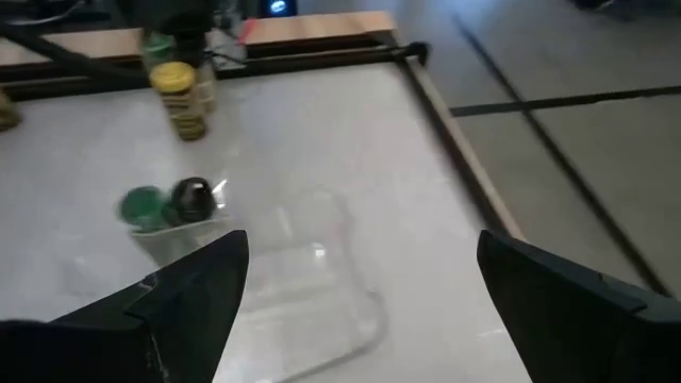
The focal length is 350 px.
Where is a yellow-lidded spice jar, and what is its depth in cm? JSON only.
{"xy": [171, 75], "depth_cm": 44.3}
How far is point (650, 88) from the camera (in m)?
2.111
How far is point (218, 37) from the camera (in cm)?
63.9
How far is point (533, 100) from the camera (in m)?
1.990
